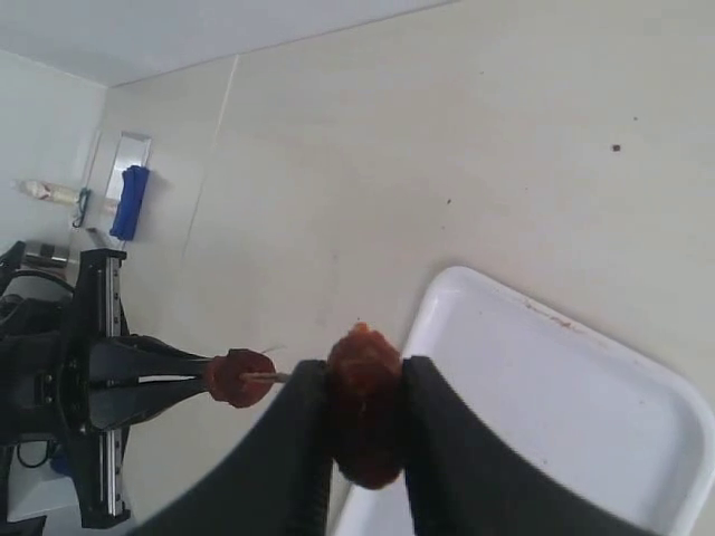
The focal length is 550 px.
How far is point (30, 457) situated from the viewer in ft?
4.105

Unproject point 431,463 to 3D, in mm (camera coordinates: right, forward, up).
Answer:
(11, 82, -32)

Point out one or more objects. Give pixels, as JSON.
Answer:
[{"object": "skewer", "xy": [274, 379]}]

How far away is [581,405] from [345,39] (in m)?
0.437

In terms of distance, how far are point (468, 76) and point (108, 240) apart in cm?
116.2

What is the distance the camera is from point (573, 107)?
329 mm

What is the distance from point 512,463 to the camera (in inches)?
2.99

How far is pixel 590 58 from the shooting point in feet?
1.073

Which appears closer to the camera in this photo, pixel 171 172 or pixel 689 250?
pixel 689 250

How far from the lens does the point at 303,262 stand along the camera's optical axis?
0.551m

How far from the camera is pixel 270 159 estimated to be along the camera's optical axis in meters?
0.669

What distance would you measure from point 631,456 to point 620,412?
0.020m

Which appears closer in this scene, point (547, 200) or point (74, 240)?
point (547, 200)

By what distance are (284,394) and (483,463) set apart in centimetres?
3.8

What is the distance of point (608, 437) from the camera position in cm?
26.9

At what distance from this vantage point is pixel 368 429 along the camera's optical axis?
0.104 meters

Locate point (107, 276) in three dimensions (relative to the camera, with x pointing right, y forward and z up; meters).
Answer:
(-0.136, 0.305, -0.017)

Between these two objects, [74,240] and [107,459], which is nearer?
[107,459]
